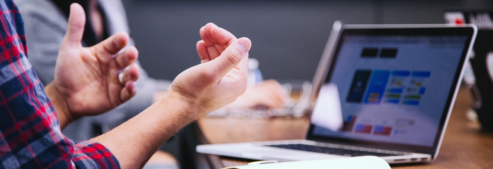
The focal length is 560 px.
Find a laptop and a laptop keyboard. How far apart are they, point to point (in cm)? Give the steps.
Laptop: pixel (375, 95), depth ~ 95.1 cm
Laptop keyboard: pixel (330, 151), depth ~ 89.2 cm
Difference in the image plane ~ 12.2 cm
Depth difference = 95.1 - 89.2 = 5.9 cm
Total distance = sqrt(difference in the image plane**2 + depth difference**2) = sqrt(12.2**2 + 5.9**2) = 13.6 cm
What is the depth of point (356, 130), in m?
0.946
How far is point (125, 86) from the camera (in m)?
1.001
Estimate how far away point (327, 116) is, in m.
1.008
